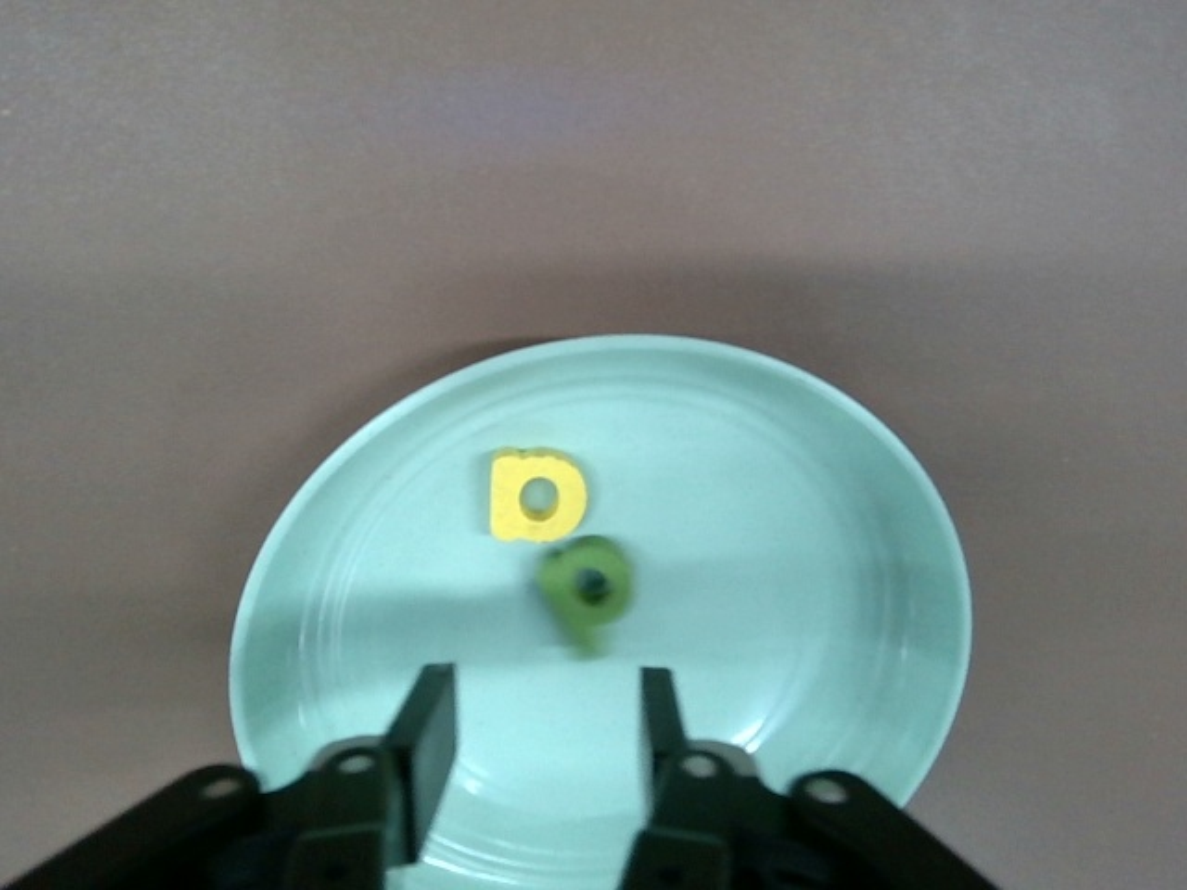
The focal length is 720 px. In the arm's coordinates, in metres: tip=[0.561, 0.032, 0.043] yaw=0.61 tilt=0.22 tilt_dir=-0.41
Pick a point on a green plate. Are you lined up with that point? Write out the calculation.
Green plate: at (785, 536)
Spot straight below the gripper: (541, 610)
Offset right in the image ≈ 0.071 m
Offset up in the image ≈ 0.020 m
Image right, in the arm's axes = (cos(yaw), sin(yaw)) = (cos(0.61), sin(0.61)) = (0.820, 0.573)
Image up, in the arm's axes = (-sin(yaw), cos(yaw)) = (-0.573, 0.820)
Move = offset right * image right + offset up * image up = 0.071 * (0.820, 0.573) + 0.020 * (-0.573, 0.820) = (0.047, 0.057) m
New position = tip + move = (0.561, 0.032) + (0.047, 0.057) = (0.608, 0.089) m
Length of the move = sqrt(0.047^2 + 0.057^2) = 0.074 m
Lined up (within 0.02 m)? 0.074 >= 0.02, so no
